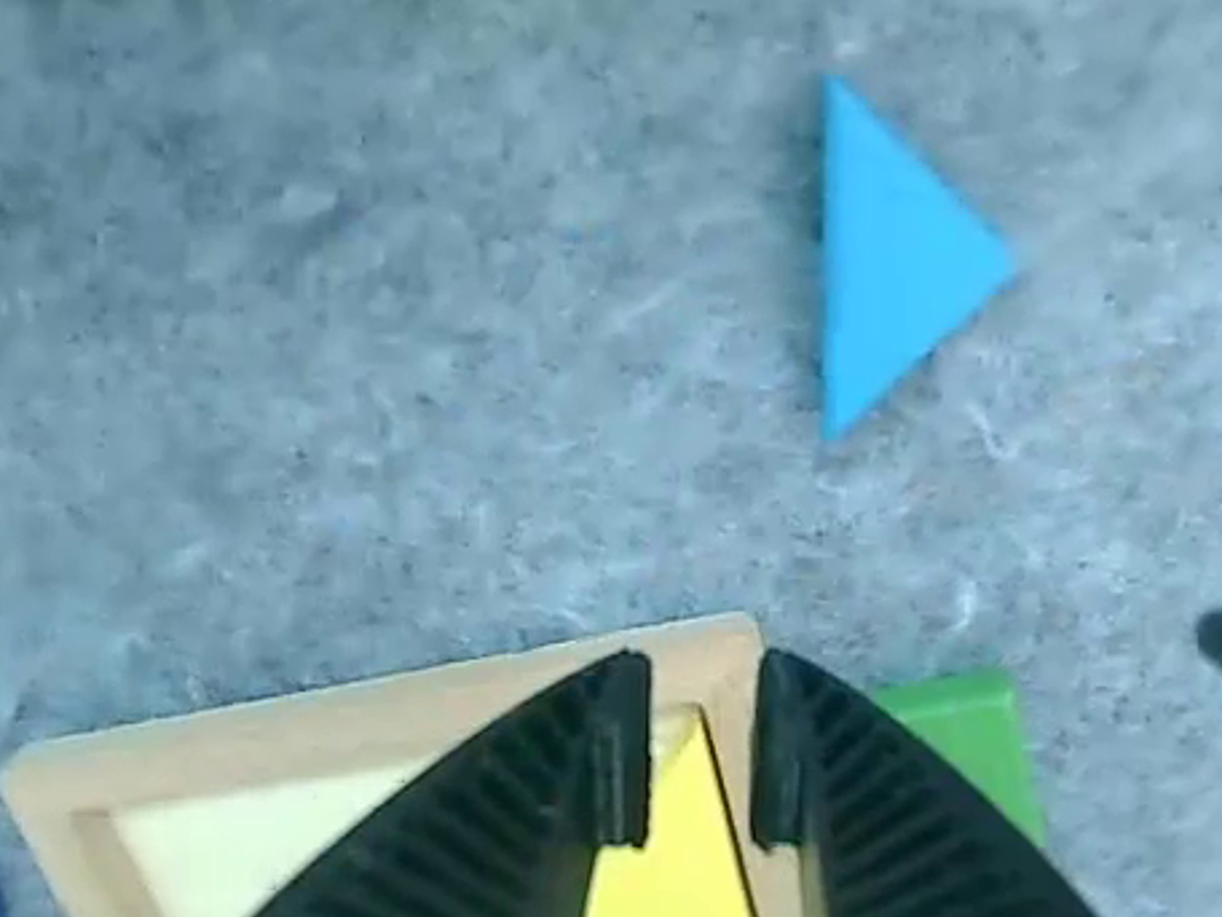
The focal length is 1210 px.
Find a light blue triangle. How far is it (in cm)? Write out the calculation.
Position in the image: (901, 264)
Opposite edges: (824, 257), (1011, 257)
Size in pixels = 1011 - 824 = 187 px
Physical size ≈ 2.3 cm
Depth = focal length · physical size / size in pixels = 1210 · 2.3 / 187 = 14.9 cm
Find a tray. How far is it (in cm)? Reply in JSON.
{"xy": [277, 754], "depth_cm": 18.5}
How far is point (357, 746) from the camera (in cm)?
18.4
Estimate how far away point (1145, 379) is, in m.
0.165
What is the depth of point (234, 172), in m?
0.161
